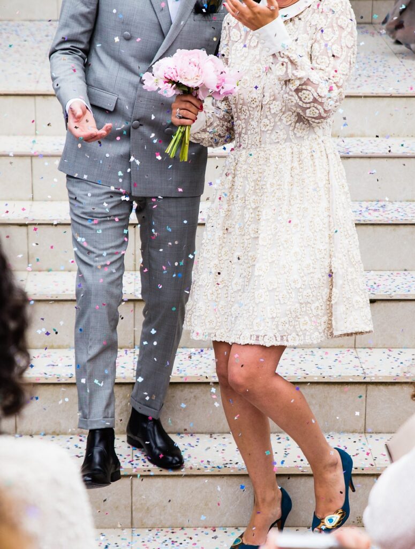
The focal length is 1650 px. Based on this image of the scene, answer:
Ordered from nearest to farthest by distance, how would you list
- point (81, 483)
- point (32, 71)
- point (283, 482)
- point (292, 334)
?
point (81, 483)
point (292, 334)
point (283, 482)
point (32, 71)

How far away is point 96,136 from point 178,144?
0.35 metres

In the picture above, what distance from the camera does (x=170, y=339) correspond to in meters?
5.55

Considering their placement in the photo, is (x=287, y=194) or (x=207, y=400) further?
(x=207, y=400)

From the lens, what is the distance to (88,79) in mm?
5066

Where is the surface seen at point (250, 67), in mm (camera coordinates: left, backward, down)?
(-123, -4668, -585)

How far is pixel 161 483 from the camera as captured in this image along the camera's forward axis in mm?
5437

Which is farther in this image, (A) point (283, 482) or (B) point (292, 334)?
(A) point (283, 482)

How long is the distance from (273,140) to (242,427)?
0.88 meters

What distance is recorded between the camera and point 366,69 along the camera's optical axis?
852 centimetres

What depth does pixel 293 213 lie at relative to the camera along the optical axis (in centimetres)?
455

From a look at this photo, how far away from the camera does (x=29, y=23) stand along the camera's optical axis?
10.1 metres

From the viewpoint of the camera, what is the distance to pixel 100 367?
16.7ft

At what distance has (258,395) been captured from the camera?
4.60 m

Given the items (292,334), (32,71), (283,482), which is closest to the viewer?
(292,334)

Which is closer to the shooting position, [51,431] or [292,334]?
[292,334]

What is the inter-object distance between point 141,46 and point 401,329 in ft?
6.29

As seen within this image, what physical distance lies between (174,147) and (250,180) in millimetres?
292

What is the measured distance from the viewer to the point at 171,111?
16.7 ft

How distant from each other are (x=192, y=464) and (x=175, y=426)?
1.48 ft

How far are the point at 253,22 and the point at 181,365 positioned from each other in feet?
6.82

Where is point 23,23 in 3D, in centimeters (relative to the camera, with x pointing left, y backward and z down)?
(112, -1005, -153)

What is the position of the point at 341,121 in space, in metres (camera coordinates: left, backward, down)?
(-0.63, -7.75, -0.72)
